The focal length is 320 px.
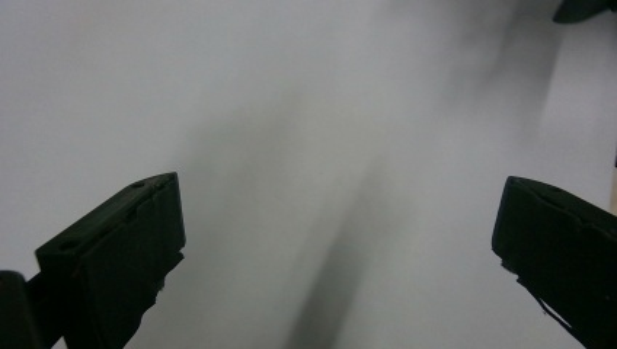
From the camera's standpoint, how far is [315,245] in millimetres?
171

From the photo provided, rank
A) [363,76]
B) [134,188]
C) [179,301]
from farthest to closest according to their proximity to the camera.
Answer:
[363,76] → [179,301] → [134,188]

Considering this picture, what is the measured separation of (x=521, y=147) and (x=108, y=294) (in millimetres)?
226

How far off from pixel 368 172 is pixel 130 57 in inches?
6.75

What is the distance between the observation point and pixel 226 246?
0.551ft

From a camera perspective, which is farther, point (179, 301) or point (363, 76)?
point (363, 76)

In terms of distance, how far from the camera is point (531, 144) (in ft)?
0.656

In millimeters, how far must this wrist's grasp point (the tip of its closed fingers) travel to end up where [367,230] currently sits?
70

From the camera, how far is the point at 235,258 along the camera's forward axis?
0.545 feet

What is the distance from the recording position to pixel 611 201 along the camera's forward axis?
0.195 metres

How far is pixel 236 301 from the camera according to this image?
0.521 feet

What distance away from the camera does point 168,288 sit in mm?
159

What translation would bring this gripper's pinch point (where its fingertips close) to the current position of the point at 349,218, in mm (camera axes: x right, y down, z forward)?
(14, 17, 64)

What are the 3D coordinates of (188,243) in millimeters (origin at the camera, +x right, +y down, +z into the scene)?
(-64, 37, 167)

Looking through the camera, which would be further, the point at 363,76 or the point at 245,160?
the point at 363,76

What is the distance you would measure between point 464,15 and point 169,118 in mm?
223

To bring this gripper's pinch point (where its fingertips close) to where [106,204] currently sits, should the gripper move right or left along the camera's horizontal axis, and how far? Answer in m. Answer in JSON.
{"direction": "left", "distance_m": 0.057}

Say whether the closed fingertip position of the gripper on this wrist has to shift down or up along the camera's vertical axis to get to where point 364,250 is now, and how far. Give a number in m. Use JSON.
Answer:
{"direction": "down", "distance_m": 0.034}

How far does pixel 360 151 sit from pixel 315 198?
4.1 cm

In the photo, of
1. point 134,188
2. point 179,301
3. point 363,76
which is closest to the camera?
point 134,188

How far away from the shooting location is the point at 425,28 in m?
0.229

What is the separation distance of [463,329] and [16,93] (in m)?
0.290

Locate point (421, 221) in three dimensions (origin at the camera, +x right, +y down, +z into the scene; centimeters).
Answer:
(6.4, 2.7, 17.9)

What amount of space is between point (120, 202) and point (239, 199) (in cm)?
10.6

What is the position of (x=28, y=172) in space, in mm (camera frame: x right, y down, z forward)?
(-157, -1, 176)

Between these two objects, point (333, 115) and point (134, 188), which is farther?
point (333, 115)

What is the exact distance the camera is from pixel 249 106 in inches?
7.80
